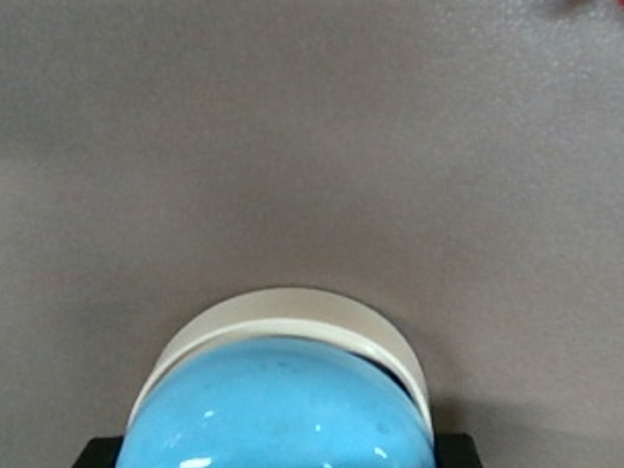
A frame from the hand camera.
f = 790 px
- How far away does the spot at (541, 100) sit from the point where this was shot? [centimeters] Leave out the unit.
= 13.8
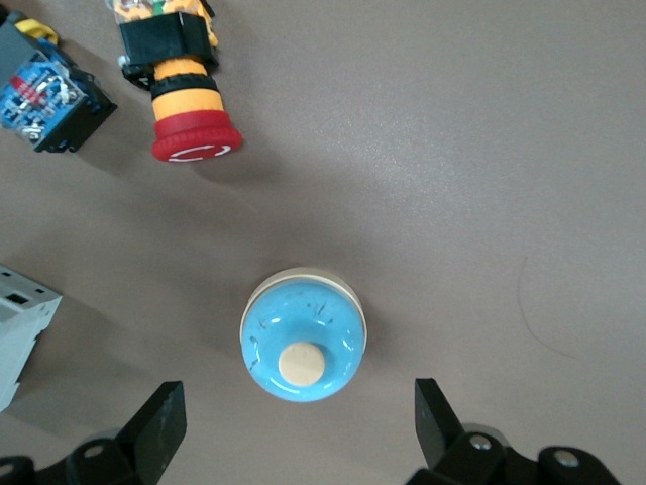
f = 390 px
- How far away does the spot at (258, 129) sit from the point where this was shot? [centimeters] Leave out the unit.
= 18.7
